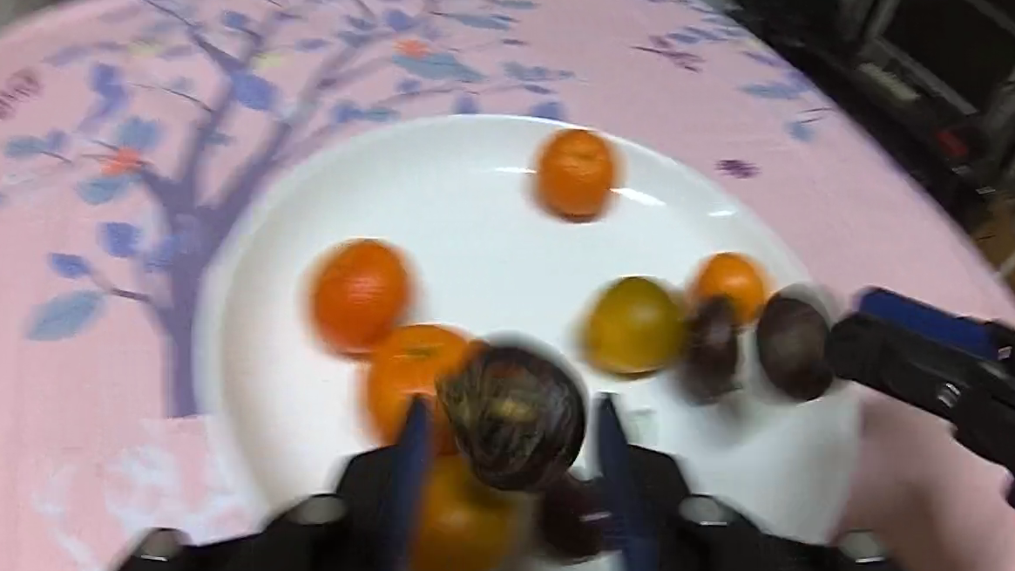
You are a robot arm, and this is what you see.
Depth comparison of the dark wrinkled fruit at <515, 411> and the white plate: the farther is the white plate.
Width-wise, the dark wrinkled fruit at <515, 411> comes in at 1.1 in.
